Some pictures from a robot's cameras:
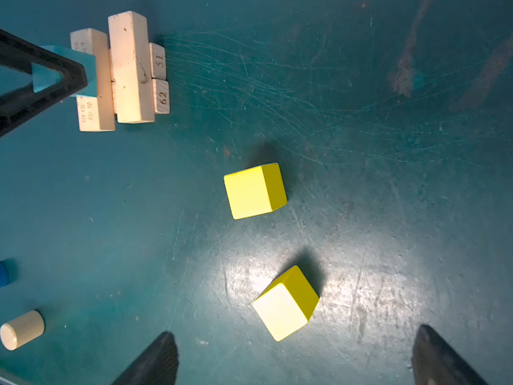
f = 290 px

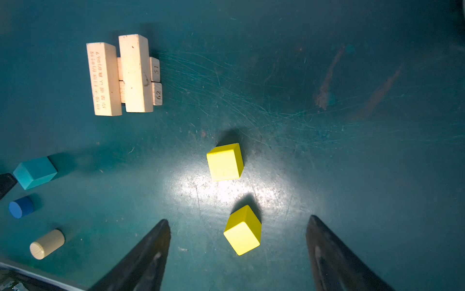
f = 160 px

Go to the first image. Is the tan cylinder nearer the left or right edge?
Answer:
Left
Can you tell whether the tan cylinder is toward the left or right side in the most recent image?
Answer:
Left
